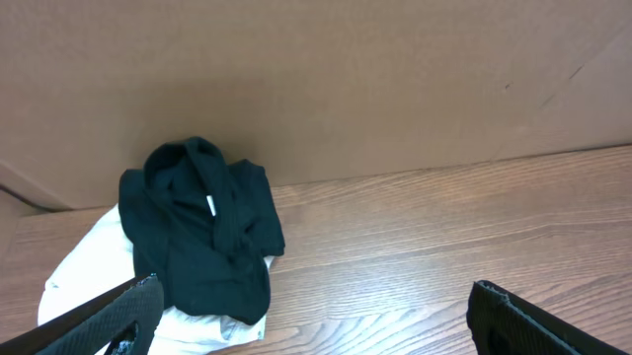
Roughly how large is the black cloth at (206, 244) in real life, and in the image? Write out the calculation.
Real span ≈ 23.0 cm
Edge pixels: (178, 142), (226, 314)
Span in the image = √((226 − 178)² + (314 − 142)²) = 179 px
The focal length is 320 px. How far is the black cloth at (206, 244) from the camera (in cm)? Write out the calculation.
Depth = focal length × real span ÷ span in the image = 320 × 23.0 ÷ 179 = 41.1 cm
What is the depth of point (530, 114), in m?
0.535
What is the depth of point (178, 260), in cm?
38.5
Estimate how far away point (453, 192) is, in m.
0.629
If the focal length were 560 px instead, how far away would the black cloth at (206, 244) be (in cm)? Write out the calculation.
Depth = focal length × real span ÷ span in the image = 560 × 23.0 ÷ 179 = 72.0 cm
